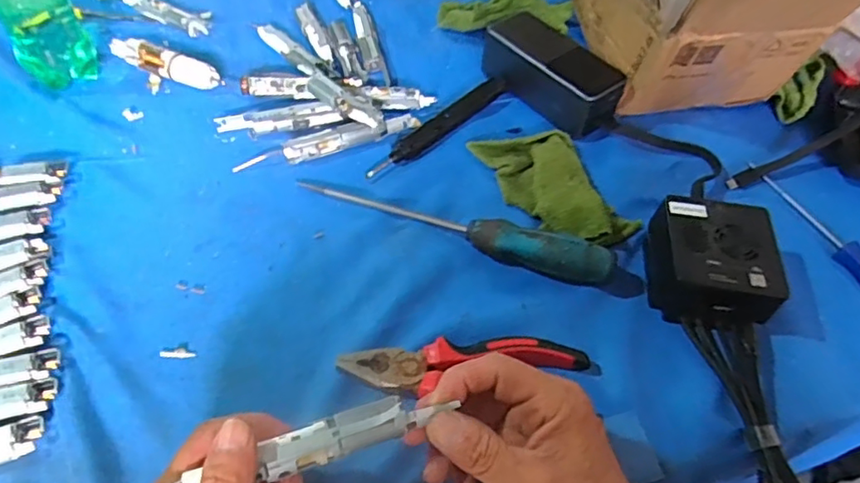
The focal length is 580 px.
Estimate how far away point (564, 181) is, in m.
0.452
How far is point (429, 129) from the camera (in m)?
0.503
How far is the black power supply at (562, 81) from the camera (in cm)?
52.8
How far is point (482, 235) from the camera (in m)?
0.419
